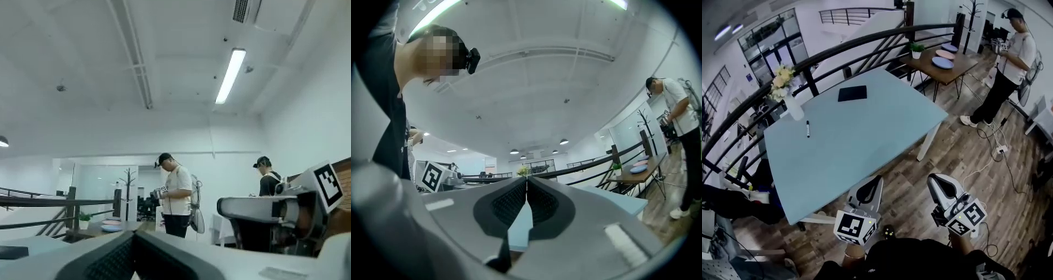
- Estimate the distance between the camera and the spot at [192, 81].
1: 3.2 metres
2: 1.6 metres
- 1: 3.2 metres
- Farther one, the spot at [134, 212] or the long ceiling strip light at [232, 77]?
1: the long ceiling strip light at [232, 77]
2: the spot at [134, 212]
- 2: the spot at [134, 212]
- The spot at [252, 215] and the spot at [110, 69]: which is further from the camera?
1: the spot at [110, 69]
2: the spot at [252, 215]
- 1: the spot at [110, 69]
- How far off is the spot at [1, 174] from whoever took this picture?
1: 2.6 metres
2: 1.3 metres
3: 5.2 metres
- 1: 2.6 metres
